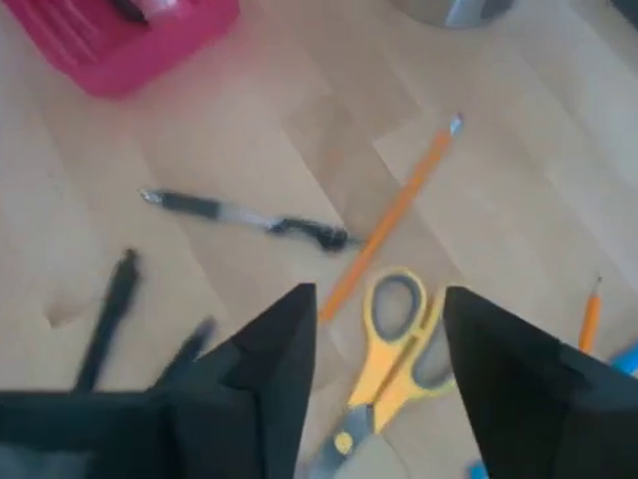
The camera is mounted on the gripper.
How does the arm need to move the fingertips, in the gripper frame, to reach the scissor handles at x=392, y=331? Reply in plain English.
1.7 cm to the right, 7.9 cm down and 11.3 cm forward to reach the scissor handles at x=392, y=331.
